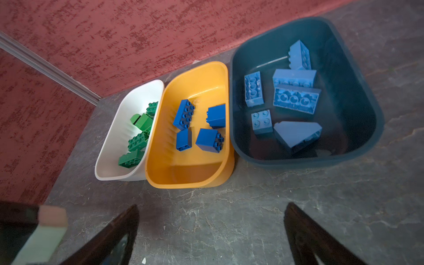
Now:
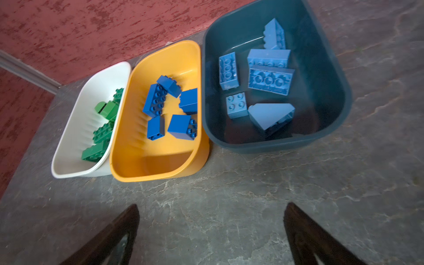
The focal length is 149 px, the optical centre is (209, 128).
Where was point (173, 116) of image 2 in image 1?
[201, 129]
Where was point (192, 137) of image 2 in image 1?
[218, 150]
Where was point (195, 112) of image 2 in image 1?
[221, 127]
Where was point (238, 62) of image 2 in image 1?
[263, 80]
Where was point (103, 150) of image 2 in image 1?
[137, 157]
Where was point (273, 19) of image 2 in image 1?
[299, 40]
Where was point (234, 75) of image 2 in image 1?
[259, 93]
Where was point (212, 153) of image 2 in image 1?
[237, 166]
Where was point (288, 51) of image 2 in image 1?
[314, 71]
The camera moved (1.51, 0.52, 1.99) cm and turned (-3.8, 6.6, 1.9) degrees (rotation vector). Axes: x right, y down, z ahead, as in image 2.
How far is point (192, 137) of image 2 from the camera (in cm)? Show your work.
Match in image 1: (218, 150)
Lens distortion: small
Without the rotation = (218, 150) rotated by (3.8, -6.6, -1.9) degrees = (201, 140)
Shift in x = 201 - 192 = 9 px, too small to triangulate
Estimated depth: about 26.3 cm
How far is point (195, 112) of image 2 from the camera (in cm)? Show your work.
Match in image 1: (221, 127)
Lens distortion: small
Without the rotation = (221, 127) rotated by (3.8, -6.6, -1.9) degrees = (204, 117)
Shift in x = 204 - 195 = 9 px, too small to triangulate
Estimated depth: about 28.6 cm
